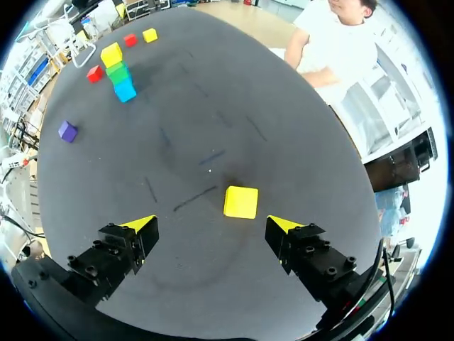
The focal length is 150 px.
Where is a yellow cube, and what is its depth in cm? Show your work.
Location: (240, 205)
Endpoints: (225, 200), (257, 204)
Apparent size = √((257 - 225)² + (204 - 200)²) = 32 px
Real size ≈ 3.2 cm
Depth = focal length × real size / apparent size = 150 × 3.2 / 32 = 15.0 cm
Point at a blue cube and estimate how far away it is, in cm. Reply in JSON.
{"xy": [125, 90], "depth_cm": 19.1}
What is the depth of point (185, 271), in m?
0.145
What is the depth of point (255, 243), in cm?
15.7
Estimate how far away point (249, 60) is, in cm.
24.3
